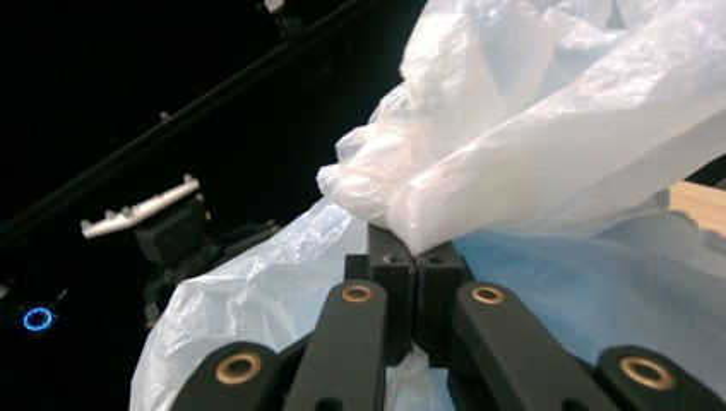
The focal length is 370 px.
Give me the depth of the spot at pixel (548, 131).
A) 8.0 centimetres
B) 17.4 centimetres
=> A) 8.0 centimetres
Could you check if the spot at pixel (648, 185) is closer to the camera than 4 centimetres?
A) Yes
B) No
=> B) No
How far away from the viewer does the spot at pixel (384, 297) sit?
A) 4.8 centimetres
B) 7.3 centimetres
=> B) 7.3 centimetres
